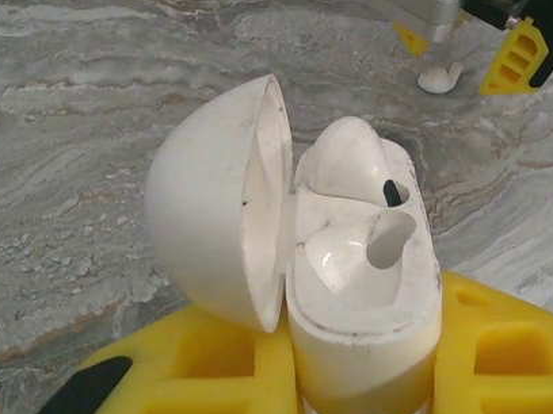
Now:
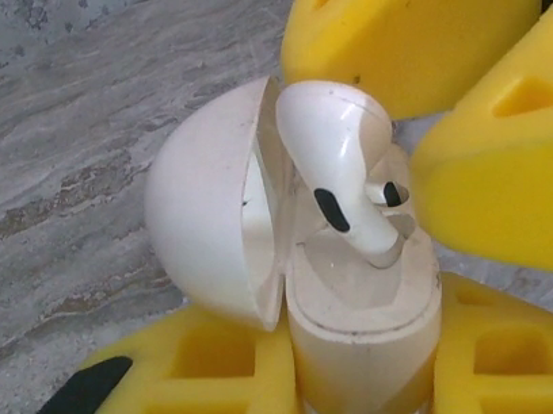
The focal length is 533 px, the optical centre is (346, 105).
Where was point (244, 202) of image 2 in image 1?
moved
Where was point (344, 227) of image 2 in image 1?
moved
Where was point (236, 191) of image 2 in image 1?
moved
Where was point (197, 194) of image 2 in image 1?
moved
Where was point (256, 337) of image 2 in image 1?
moved
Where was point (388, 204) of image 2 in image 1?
moved
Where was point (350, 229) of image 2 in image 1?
moved
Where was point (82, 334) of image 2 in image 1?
[324, 16]
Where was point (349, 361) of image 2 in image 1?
moved
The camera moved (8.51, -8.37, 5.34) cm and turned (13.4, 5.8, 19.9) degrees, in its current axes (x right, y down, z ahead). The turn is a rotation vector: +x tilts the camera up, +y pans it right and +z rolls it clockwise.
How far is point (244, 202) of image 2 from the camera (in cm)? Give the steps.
Same point in image 1: it moved, so can't triangulate
Depth ≈ 6.2 cm
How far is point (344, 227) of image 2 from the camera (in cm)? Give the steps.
Same point in image 1: it moved, so can't triangulate
Depth ≈ 6.3 cm
